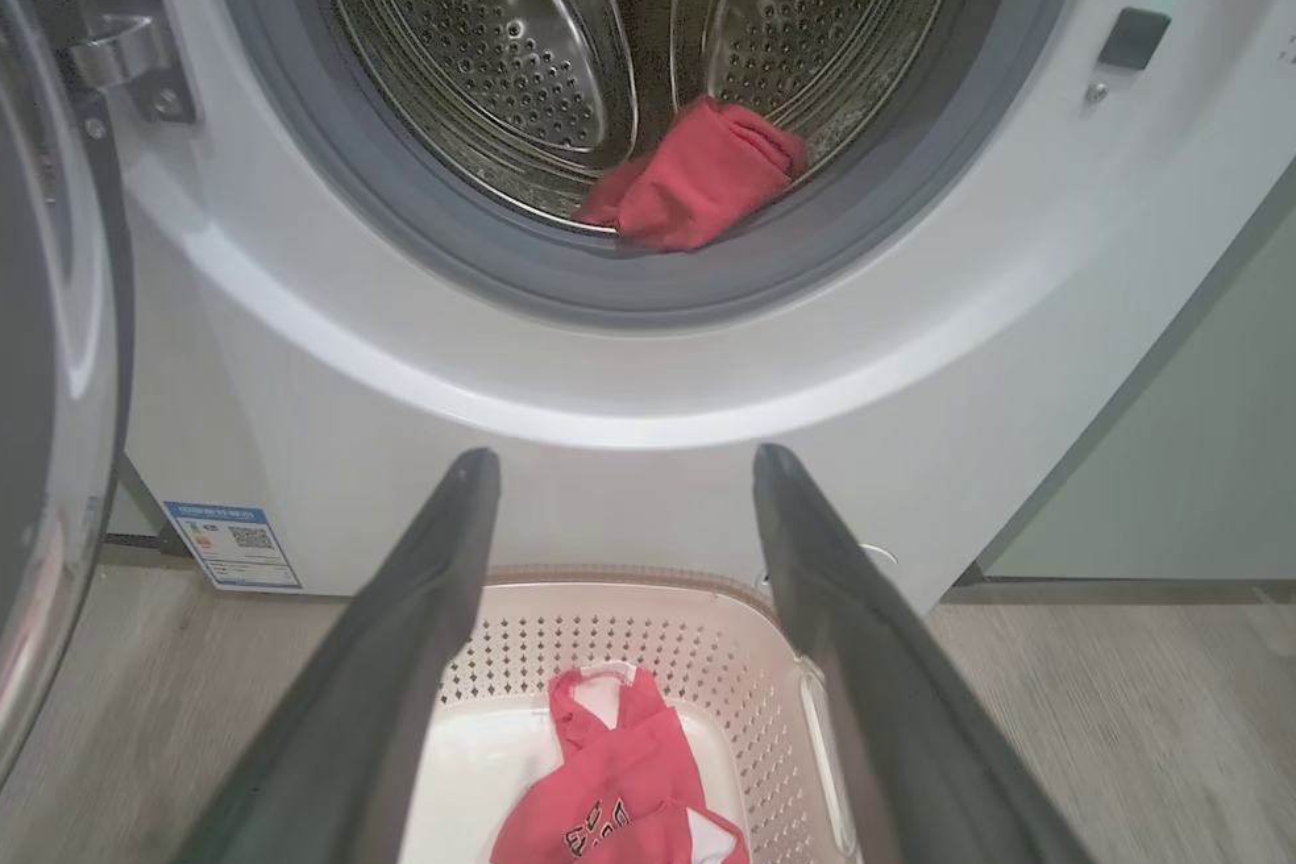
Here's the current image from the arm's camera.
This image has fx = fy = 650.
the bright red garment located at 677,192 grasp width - 61 millimeters
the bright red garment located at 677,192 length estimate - 101 millimeters
